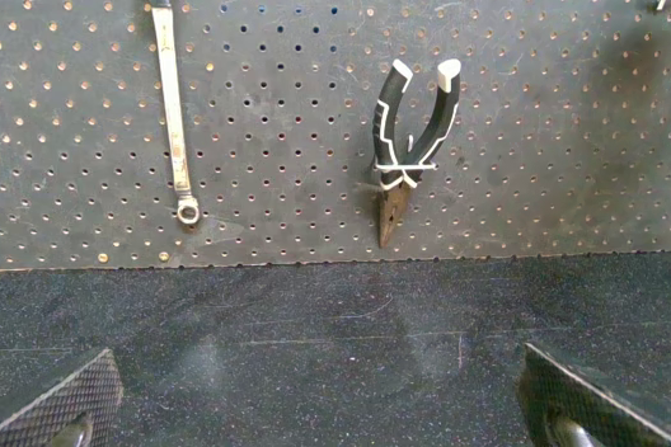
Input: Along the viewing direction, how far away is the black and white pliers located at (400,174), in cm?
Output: The range from the camera to the black and white pliers located at (400,174) is 31.2 centimeters.
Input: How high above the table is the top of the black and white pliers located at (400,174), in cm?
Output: The top of the black and white pliers located at (400,174) is 17.5 centimeters above the table.
